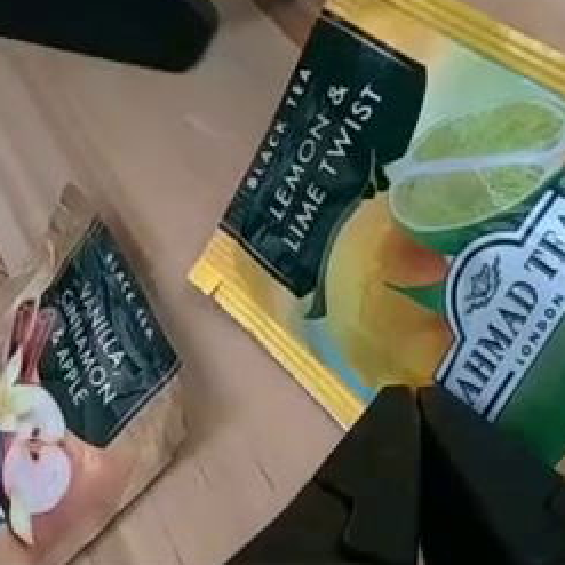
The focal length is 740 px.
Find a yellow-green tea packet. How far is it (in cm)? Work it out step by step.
Location: (486, 213)
Edge pixels: (401, 383), (564, 58)
Apparent size = √((564 − 401)² + (383 − 58)²) = 364 px
Physical size ≈ 4.5 cm
Depth = focal length × physical size / apparent size = 740 × 4.5 / 364 = 9.1 cm
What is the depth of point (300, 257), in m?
0.108
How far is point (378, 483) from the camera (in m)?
0.073
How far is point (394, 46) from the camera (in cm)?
10.3
